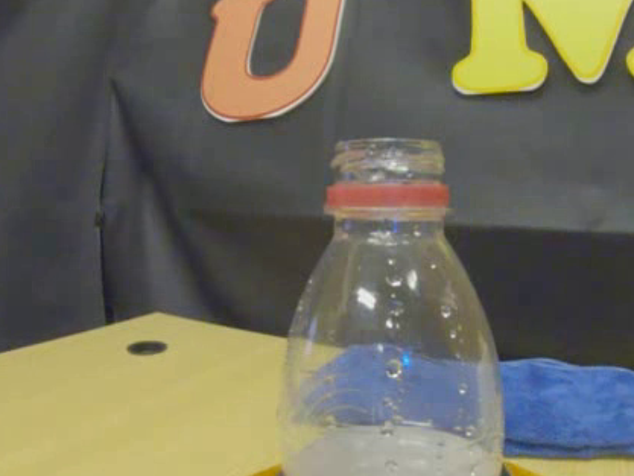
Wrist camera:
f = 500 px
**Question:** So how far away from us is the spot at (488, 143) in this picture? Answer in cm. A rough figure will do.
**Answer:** About 51 centimeters.

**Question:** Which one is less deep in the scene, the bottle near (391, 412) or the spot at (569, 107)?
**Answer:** The bottle near (391, 412).

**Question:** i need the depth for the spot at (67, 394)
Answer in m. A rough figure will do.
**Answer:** About 0.46 meters.

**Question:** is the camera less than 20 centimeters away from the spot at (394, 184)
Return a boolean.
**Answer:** True

